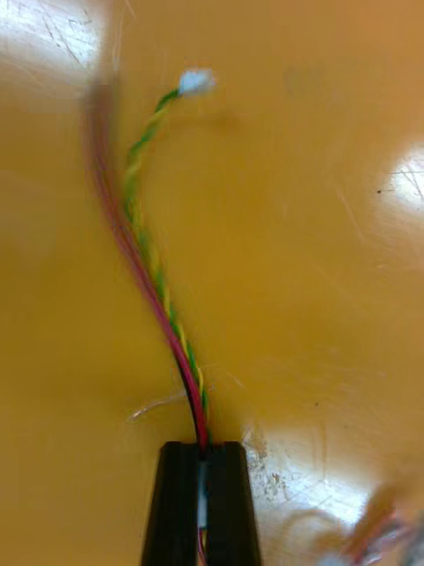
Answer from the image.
- Depth reading at the spot at (397,420)? Reply in plain English.
- Maybe 9.7 centimeters.
- Depth reading at the spot at (313,547)? Reply in plain English.
- Maybe 10.9 centimeters.
- Depth reading at the spot at (179,280)? Reply in plain English.
- Maybe 9.0 centimeters.
- Depth reading at the spot at (36,477)? Reply in plain English.
- Maybe 10.9 centimeters.
